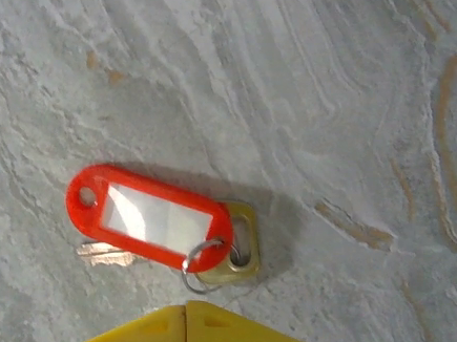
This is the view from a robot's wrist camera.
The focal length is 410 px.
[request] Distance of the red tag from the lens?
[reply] 11.7 cm
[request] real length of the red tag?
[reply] 4.9 cm
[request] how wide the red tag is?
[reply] 2.2 cm
